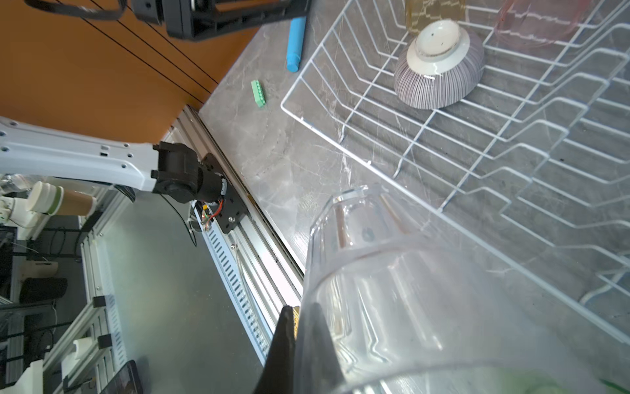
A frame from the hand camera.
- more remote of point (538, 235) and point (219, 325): point (219, 325)
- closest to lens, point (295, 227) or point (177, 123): point (295, 227)
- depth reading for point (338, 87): 42 centimetres
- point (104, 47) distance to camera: 48 centimetres
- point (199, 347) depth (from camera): 43 centimetres
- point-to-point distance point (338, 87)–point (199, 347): 54 centimetres
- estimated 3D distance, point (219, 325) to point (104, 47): 60 centimetres
